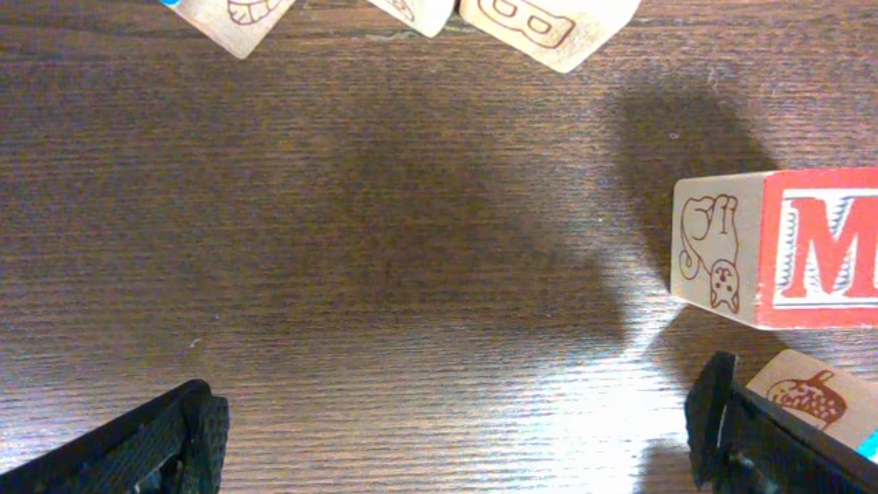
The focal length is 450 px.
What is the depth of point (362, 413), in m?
0.117
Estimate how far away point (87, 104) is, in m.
0.107
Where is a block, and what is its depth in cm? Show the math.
Pixel: (775, 228)
Edge pixels: (774, 172), (774, 328)
Span in pixels = 328 - 172 = 156 px
True span ~ 3.0 cm
Depth = focal length * true span / span in pixels = 450 * 3.0 / 156 = 8.7 cm
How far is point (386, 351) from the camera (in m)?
0.115
